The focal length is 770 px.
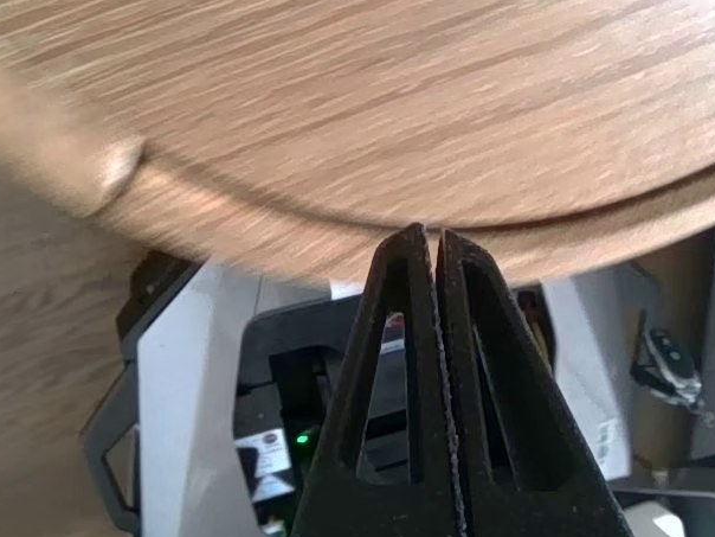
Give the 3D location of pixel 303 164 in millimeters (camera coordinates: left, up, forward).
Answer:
(15, 29, 218)

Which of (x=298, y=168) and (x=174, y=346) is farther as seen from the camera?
(x=174, y=346)

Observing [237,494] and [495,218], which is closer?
[495,218]

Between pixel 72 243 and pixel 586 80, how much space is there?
30.02 inches

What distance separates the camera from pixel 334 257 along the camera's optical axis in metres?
0.225

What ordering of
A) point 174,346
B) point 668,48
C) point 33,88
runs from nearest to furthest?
point 33,88 < point 668,48 < point 174,346

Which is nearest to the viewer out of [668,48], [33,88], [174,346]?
[33,88]

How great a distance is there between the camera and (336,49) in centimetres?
20.9

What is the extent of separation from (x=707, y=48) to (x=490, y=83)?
3.00 inches

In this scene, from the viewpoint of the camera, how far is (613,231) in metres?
0.251

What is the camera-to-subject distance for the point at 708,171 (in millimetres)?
262

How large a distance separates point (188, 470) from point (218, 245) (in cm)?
53.2

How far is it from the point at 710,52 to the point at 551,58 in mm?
58

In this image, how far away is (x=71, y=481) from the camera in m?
1.038

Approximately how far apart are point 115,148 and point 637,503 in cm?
41.9

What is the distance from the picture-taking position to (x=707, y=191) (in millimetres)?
259

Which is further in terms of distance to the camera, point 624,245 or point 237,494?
point 237,494

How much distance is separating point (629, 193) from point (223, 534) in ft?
1.991

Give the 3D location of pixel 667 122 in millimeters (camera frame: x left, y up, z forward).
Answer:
(-101, 48, 250)

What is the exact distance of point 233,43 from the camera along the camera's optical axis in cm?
20.0

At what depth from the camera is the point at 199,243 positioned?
209 millimetres

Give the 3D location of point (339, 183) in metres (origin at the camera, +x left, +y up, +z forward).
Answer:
(0.005, 0.025, 0.223)

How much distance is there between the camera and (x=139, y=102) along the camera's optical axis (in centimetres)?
19.8
